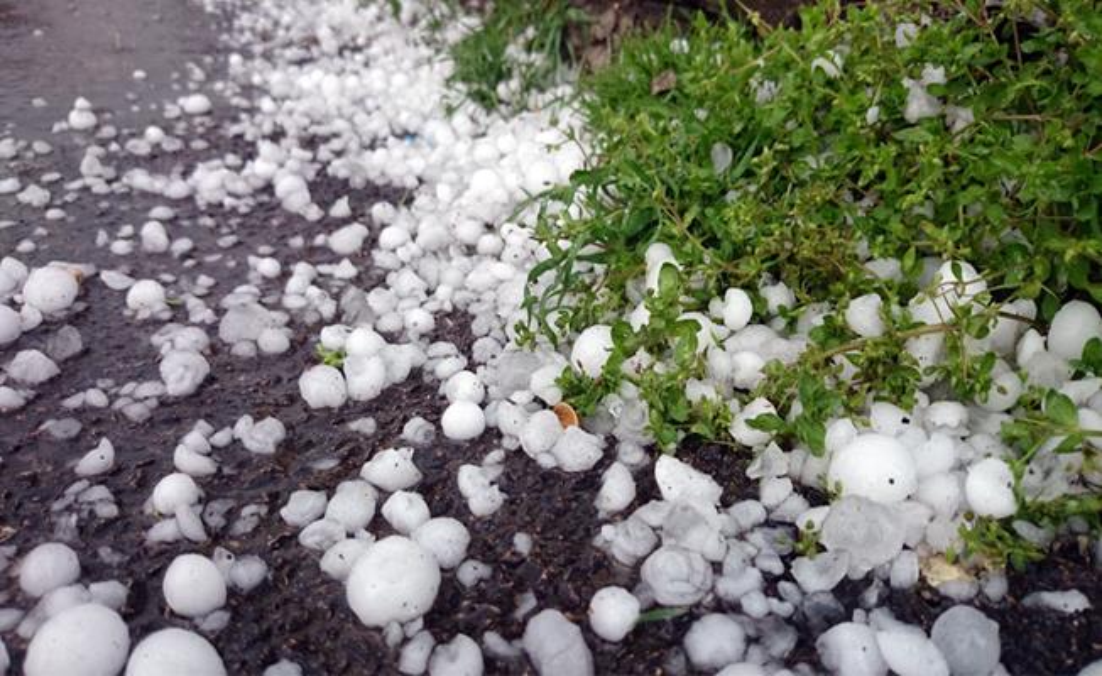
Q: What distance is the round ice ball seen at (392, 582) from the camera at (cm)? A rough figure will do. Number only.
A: 30
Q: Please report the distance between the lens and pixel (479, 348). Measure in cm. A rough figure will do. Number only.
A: 39
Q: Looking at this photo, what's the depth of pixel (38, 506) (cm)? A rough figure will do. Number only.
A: 33
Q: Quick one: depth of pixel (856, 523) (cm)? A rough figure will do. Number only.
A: 31
